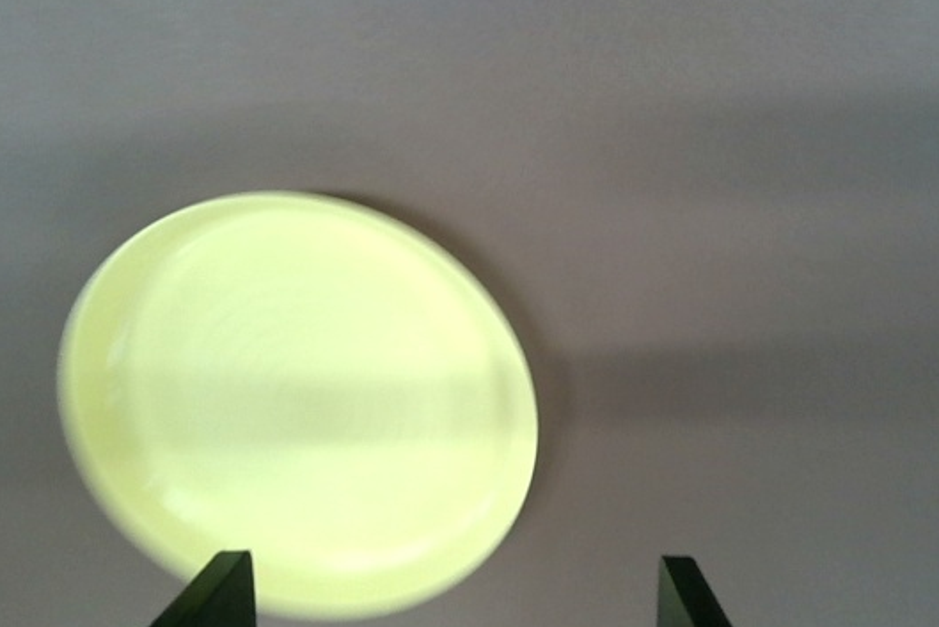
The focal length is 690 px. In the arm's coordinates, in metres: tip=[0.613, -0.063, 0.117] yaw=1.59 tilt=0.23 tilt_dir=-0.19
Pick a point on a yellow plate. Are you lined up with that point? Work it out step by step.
Yellow plate: at (302, 400)
Going straight down, the gripper lands at: (491, 379)
Offset right in the image ≈ -0.077 m
Offset up in the image ≈ -0.013 m
Image right, in the arm's axes = (cos(yaw), sin(yaw)) = (cos(1.59), sin(1.59)) = (-0.019, 1.000)
Image up, in the arm's axes = (-sin(yaw), cos(yaw)) = (-1.000, -0.019)
Move = offset right · image right + offset up · image up = -0.077 · (-0.019, 1.000) + (-0.013) · (-1.000, -0.019) = (0.014, -0.077) m
Target = tip + move = (0.613, -0.063) + (0.014, -0.077) = (0.627, -0.140) m
Distance to move = √(0.014² + (-0.077)²) = 0.078 m
Lined up (within 0.02 m)? 0.078 ≥ 0.02, so no
